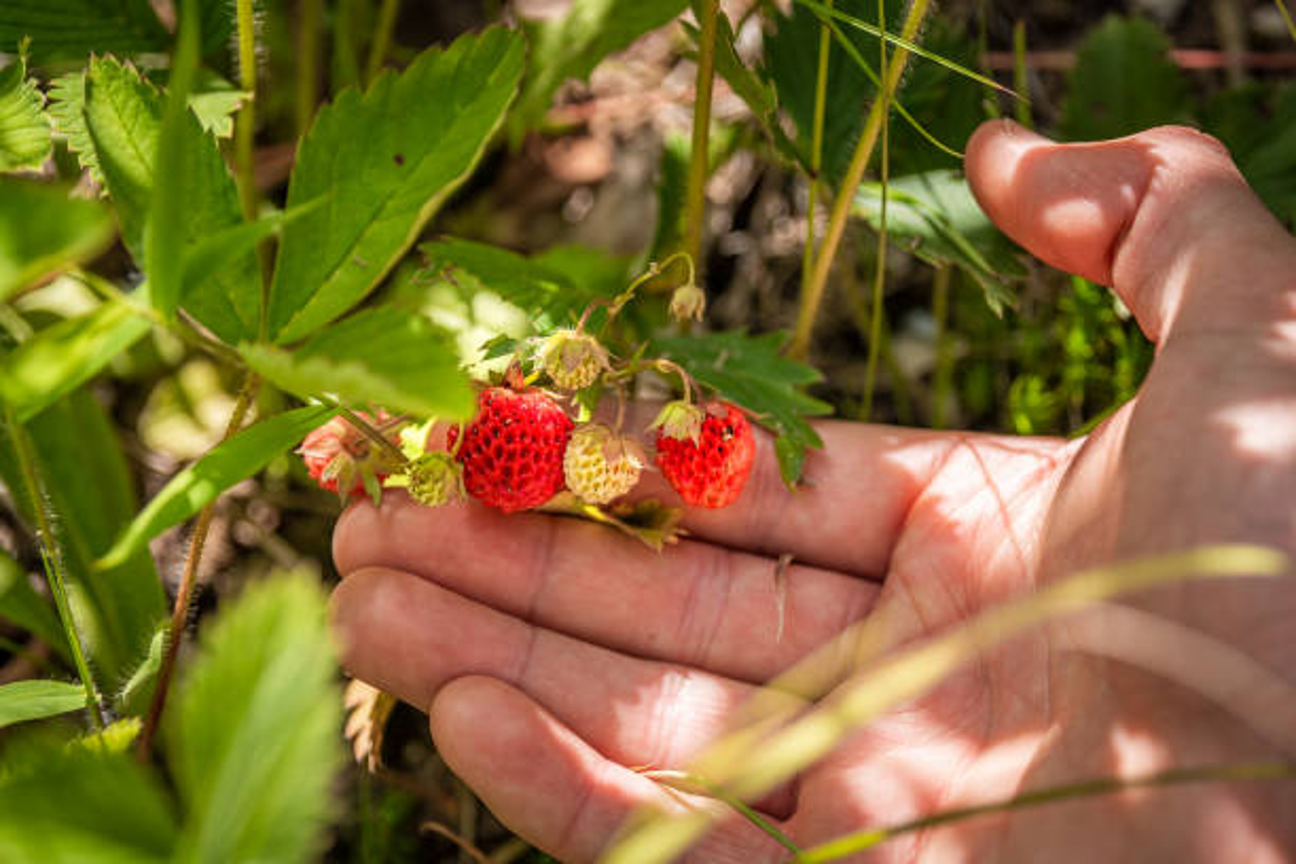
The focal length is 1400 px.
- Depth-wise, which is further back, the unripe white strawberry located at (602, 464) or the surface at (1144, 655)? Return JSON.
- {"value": "unripe white strawberry located at (602, 464)"}
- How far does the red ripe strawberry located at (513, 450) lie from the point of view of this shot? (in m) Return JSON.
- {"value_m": 0.199}
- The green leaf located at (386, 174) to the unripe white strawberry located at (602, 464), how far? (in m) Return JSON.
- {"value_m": 0.051}
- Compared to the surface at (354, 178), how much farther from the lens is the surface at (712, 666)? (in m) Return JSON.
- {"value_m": 0.045}
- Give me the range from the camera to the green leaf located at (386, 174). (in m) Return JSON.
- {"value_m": 0.181}
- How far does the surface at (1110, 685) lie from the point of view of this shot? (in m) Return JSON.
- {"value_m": 0.175}
